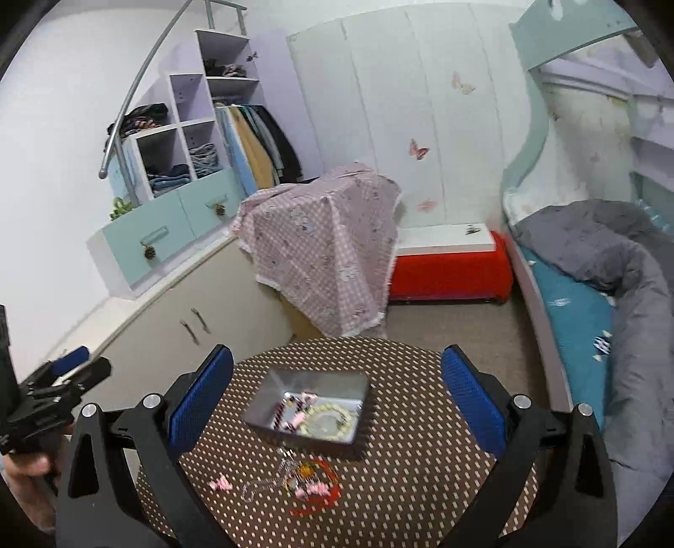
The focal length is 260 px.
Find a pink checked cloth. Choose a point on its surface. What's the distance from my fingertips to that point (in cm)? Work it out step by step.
Where the fingertips would meet: pixel (337, 347), depth: about 12.9 cm
Pink checked cloth: pixel (321, 240), depth: about 101.9 cm
Forward = object depth - fingertip depth = 101.9 - 12.9 = 89.0 cm
Right of the fingertips: about -5.6 cm
Down from the fingertips: about -17.1 cm
Straight-line distance = sqrt(forward^2 + right^2 + down^2) = sqrt(89.0^2 + (-5.6)^2 + (-17.1)^2) = 90.8 cm
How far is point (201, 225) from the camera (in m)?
1.01
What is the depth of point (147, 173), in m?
0.82
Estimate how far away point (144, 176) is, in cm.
74.7
